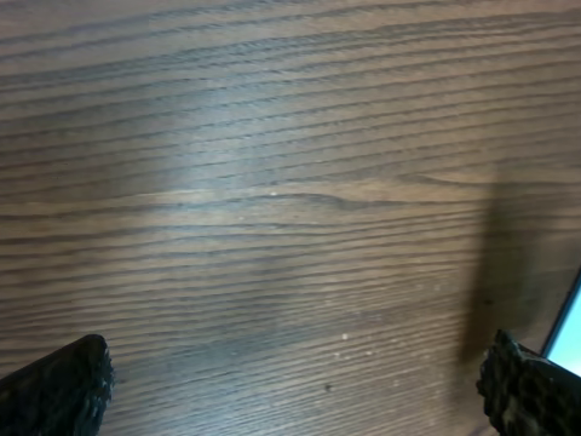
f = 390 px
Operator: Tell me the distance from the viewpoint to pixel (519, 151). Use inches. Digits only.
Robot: 9.6
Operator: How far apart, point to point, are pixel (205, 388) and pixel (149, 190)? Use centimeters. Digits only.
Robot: 9.7
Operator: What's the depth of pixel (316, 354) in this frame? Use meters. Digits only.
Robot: 0.209
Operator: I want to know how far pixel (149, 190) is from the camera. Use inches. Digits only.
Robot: 6.8
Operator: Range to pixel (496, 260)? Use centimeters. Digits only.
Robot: 24.6
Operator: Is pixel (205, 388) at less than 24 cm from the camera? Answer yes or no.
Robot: yes
